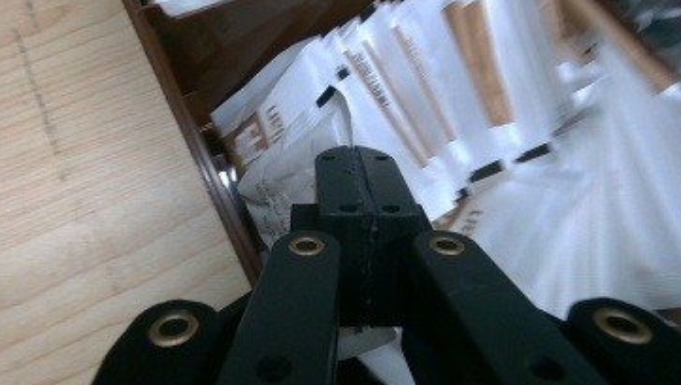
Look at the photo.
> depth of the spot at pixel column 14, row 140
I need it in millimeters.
Depth: 144 mm.
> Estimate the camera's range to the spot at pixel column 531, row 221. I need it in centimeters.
I'd estimate 10.3 cm.
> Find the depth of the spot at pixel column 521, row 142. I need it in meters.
It's about 0.110 m away.
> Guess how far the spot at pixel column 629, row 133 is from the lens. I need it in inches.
The spot at pixel column 629, row 133 sits about 4.3 in away.
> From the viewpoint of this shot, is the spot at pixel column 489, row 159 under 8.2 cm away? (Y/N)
N
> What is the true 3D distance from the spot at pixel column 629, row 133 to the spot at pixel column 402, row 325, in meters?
Around 0.078 m, point to point.
